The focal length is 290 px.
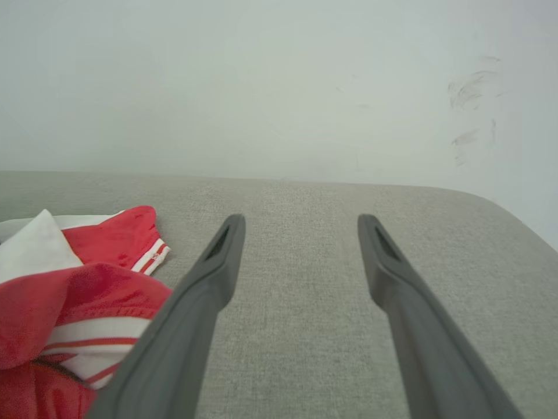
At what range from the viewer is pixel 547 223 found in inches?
24.97

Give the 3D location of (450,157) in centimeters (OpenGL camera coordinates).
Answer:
(35.6, 10.7, -56.1)

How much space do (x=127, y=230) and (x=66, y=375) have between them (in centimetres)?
12.2

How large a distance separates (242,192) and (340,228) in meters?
0.135

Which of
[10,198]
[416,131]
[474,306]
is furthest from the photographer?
[416,131]

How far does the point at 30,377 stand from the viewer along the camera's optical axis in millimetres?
133

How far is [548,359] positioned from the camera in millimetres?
177

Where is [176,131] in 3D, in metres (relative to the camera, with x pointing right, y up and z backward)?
(-0.199, 0.151, -0.560)

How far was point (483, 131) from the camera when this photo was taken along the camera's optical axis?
1.734ft

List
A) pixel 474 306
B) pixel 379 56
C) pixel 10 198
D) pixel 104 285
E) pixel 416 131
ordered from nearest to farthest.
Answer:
pixel 104 285, pixel 474 306, pixel 10 198, pixel 379 56, pixel 416 131

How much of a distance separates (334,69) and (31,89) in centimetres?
56.0

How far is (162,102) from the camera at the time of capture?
53.3 cm

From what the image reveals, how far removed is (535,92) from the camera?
486mm

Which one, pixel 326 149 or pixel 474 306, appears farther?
pixel 326 149

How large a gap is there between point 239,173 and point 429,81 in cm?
40.4

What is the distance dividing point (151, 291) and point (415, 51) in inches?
21.11

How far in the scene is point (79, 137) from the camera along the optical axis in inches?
22.66

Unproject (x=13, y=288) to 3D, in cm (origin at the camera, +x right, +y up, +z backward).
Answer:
(-11.9, -3.5, -12.9)

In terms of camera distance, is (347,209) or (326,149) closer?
(347,209)

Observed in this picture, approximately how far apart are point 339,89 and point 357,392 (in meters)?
0.477

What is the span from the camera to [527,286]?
23.6 centimetres

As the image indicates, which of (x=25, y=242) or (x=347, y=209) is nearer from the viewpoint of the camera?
(x=25, y=242)

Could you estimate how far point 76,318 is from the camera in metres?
0.147
